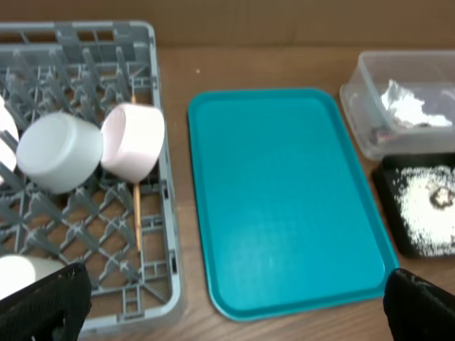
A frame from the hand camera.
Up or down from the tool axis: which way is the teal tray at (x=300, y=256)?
down

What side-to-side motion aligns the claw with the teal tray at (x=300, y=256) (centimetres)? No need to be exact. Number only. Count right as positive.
+10

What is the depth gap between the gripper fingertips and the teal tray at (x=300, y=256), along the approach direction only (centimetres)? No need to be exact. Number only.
31

